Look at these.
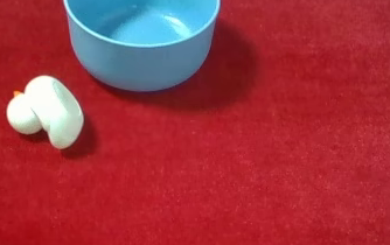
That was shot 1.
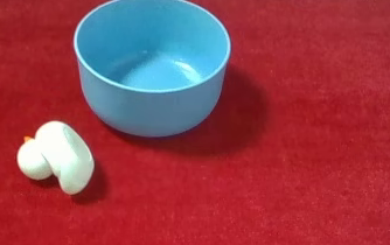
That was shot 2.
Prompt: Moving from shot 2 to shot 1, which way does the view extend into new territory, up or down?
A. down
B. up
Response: A. down

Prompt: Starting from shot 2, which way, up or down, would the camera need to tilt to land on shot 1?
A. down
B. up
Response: A. down

